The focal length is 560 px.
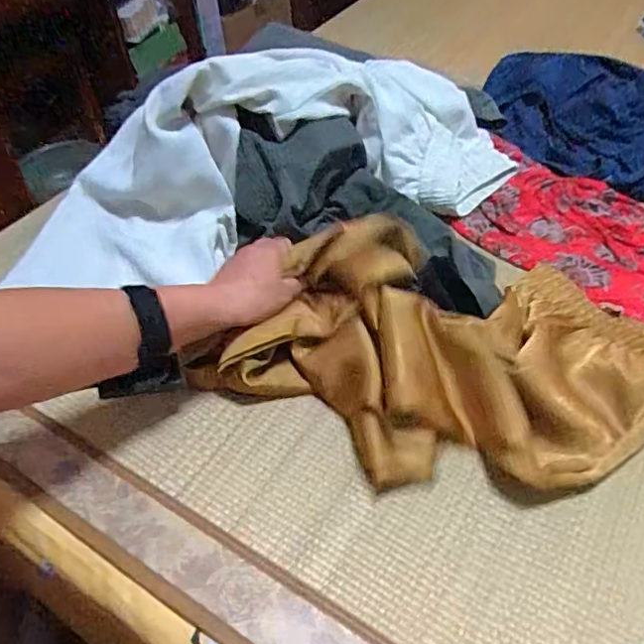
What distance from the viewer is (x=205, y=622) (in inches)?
15.92

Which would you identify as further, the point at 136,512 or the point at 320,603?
the point at 136,512

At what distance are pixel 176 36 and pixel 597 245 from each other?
4.520 feet

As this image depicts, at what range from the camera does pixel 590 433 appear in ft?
1.56

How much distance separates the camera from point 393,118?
698 mm

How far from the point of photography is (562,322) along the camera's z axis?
543 mm

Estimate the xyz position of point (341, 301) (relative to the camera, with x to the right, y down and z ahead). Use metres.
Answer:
(0.019, -0.020, 0.545)

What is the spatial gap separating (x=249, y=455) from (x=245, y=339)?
4.04 inches

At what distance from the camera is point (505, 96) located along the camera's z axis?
847mm

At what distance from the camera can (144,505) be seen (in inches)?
18.39

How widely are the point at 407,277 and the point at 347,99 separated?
240mm

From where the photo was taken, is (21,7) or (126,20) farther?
(126,20)

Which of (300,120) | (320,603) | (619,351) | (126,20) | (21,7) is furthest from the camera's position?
(126,20)

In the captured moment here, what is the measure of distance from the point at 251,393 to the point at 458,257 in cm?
25.5

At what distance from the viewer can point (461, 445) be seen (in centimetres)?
48.6

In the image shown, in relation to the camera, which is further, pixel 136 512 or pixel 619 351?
pixel 619 351

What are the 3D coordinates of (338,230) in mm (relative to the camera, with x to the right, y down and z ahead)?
(17, -92, 565)

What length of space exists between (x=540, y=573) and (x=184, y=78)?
2.005 ft

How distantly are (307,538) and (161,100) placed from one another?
51.6 centimetres

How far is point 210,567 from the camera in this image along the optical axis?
43.0 centimetres

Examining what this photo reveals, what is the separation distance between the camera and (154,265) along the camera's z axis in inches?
26.13

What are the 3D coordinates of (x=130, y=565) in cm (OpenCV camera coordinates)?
(-14.6, 18.5, 43.3)

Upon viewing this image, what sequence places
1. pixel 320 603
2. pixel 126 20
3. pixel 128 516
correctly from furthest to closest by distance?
1. pixel 126 20
2. pixel 128 516
3. pixel 320 603
